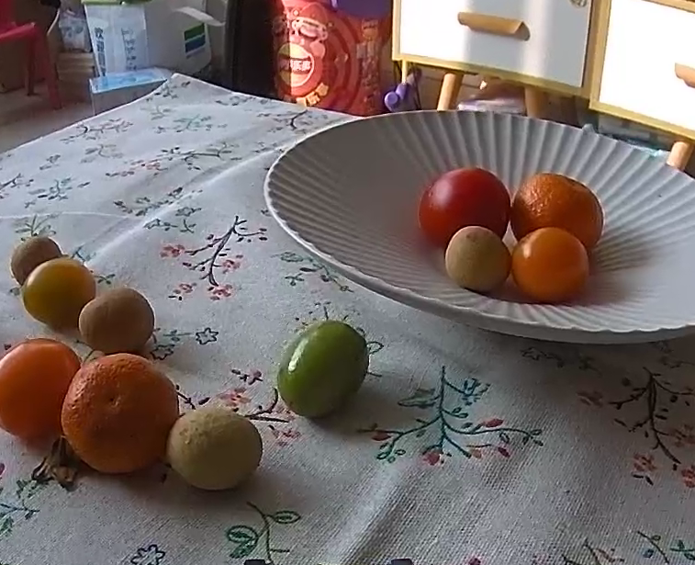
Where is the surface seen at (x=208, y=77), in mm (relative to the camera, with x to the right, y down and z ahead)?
(-347, -537, 1688)

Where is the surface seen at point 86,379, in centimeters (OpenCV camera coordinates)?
(-7.7, 2.7, 19.1)

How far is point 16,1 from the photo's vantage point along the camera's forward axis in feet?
6.030

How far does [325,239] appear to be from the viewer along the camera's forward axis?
0.249 m

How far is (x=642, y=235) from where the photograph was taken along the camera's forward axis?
293 mm

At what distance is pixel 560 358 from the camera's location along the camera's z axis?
23.7cm

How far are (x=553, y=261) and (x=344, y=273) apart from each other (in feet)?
0.287

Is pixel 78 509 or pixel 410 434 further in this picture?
pixel 410 434

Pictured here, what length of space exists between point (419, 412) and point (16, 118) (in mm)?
1844

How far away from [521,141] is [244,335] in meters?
0.187

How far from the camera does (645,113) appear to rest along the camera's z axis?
1.039 meters

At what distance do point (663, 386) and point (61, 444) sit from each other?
0.688ft

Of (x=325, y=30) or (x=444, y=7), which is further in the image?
(x=325, y=30)

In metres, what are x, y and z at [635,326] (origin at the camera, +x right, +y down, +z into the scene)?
(0.092, 0.011, 0.206)

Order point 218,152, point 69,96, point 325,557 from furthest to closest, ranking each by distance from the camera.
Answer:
point 69,96 > point 218,152 > point 325,557

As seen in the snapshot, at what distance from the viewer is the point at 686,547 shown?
0.166 meters

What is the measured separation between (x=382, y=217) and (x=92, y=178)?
198mm

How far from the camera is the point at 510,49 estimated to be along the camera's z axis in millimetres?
1130

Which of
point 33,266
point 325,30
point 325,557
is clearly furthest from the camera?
point 325,30

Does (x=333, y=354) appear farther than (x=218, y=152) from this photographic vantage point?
No

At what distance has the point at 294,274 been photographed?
282 mm

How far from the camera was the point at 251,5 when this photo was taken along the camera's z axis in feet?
4.486

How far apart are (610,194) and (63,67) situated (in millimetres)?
1803
